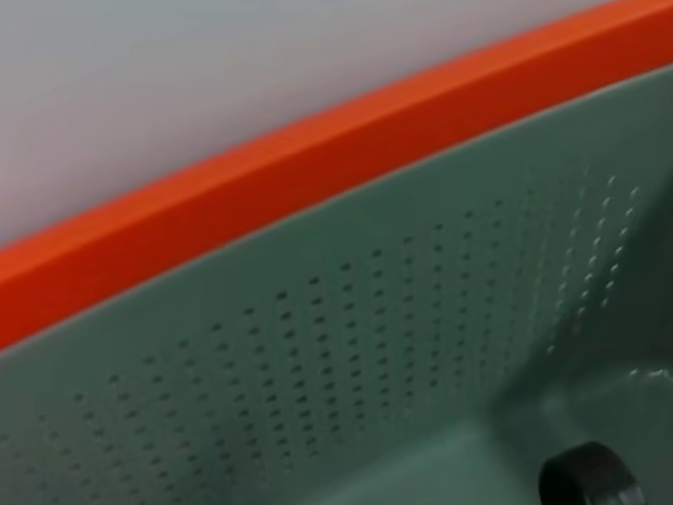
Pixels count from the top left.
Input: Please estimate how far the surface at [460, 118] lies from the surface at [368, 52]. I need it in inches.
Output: ~1.3 in
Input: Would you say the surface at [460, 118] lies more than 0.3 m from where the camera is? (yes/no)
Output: No
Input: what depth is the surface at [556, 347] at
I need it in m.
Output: Estimated at 0.351 m.
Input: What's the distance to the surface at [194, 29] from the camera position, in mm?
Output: Approximately 210 mm.
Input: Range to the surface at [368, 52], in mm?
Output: I'd say 241 mm.
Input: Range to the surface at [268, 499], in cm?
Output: I'd say 33.1 cm.
